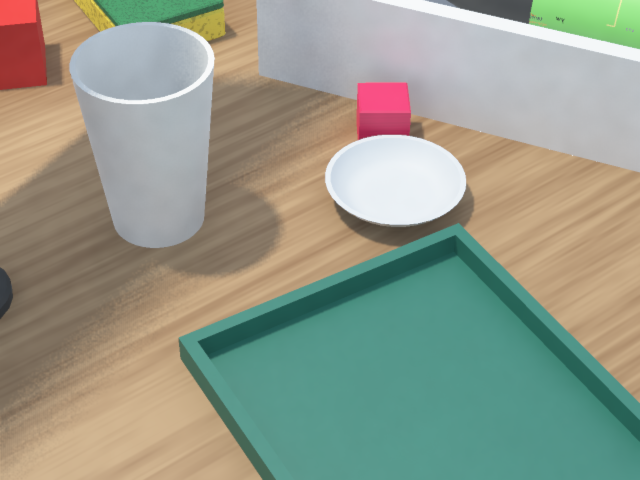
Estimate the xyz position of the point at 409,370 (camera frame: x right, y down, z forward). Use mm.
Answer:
(44, 65, 613)

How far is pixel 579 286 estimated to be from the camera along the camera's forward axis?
662 millimetres

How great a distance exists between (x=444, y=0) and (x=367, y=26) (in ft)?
0.463

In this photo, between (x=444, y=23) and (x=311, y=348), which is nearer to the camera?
(x=311, y=348)

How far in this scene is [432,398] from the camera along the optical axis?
60.0cm

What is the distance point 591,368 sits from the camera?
0.598 m

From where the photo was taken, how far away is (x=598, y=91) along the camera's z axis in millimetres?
710

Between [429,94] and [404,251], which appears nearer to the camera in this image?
[404,251]

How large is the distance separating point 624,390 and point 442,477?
99mm

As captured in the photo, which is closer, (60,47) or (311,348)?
(311,348)

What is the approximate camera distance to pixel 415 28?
0.733m

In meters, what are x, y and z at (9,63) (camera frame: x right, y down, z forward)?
(-0.196, -0.111, 0.779)

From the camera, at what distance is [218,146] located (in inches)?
29.49

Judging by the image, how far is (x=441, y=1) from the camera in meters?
0.867

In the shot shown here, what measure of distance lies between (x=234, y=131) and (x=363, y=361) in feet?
0.673

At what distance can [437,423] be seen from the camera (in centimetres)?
58.9

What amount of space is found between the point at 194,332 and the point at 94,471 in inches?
3.38
